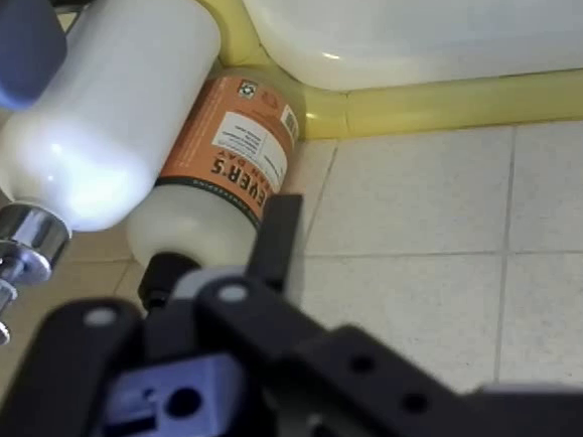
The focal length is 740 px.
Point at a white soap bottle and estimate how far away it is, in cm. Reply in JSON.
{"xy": [79, 150], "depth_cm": 31.9}
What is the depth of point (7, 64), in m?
0.282
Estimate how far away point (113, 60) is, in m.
0.345
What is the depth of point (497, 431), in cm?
7.7
